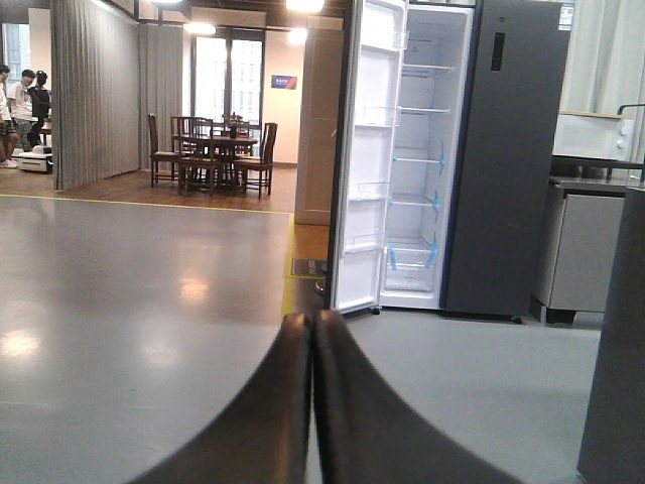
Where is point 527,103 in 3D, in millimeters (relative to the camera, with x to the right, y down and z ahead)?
(1097, -577, 2543)

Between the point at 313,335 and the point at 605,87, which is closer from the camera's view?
the point at 313,335

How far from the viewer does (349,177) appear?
2.386 metres

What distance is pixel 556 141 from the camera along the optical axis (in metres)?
2.880

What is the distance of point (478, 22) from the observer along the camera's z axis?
2491 mm

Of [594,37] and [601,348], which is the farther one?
[594,37]

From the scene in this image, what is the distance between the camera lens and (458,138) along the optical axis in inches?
103.56

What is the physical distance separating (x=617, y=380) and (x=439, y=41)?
2.181 metres

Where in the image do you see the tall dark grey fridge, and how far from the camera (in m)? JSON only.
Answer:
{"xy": [510, 161], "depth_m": 2.595}

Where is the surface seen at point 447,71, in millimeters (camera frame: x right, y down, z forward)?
(766, -816, 2795)

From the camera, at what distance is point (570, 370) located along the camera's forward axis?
219.2 cm

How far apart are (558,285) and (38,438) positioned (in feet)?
8.200

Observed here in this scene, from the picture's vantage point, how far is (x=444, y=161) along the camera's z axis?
2752 mm

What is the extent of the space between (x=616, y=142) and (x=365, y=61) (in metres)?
1.657

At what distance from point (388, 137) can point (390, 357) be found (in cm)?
106.3

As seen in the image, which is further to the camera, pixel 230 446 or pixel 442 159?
pixel 442 159

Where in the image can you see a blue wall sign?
(284, 82)

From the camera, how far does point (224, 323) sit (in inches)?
94.42

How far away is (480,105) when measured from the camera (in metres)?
2.540
